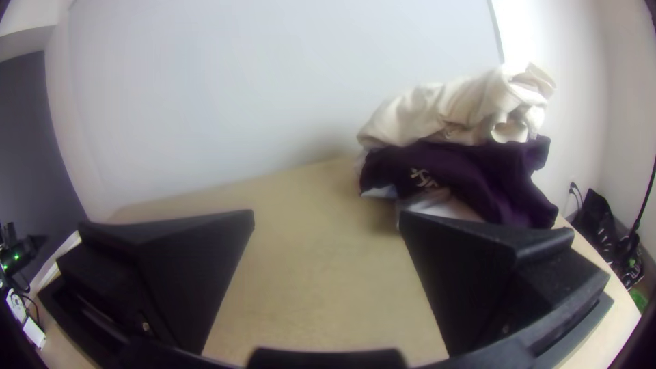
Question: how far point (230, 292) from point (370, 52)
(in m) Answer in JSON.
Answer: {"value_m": 0.624}

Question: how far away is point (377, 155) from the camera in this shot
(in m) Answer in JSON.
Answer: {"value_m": 0.328}

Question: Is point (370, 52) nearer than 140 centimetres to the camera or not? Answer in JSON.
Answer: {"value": true}

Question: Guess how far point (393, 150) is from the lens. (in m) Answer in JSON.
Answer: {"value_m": 0.298}

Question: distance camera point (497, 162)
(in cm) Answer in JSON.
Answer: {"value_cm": 19.2}

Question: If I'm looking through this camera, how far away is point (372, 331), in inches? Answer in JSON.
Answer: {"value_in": 6.4}

